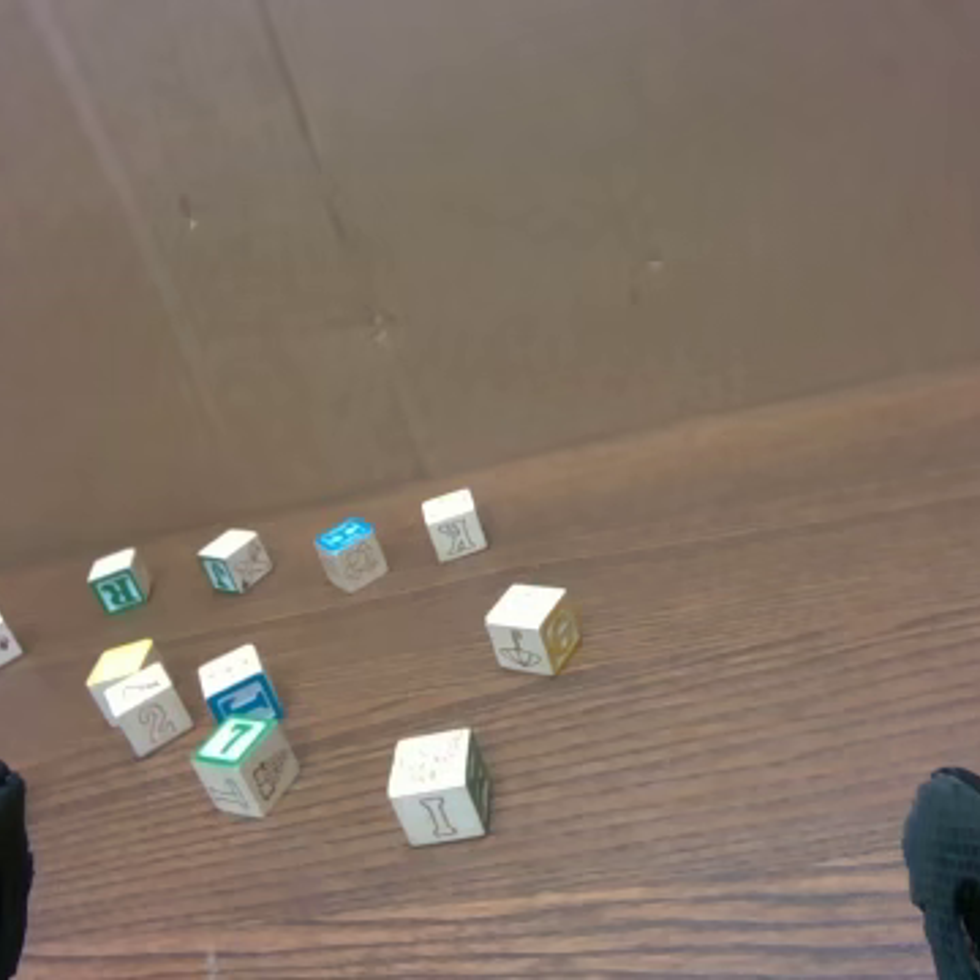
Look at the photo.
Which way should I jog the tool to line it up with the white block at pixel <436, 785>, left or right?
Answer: left
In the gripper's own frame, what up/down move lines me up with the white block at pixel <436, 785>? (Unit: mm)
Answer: 165 down
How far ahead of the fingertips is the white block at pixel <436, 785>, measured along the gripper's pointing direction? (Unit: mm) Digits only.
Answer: 179
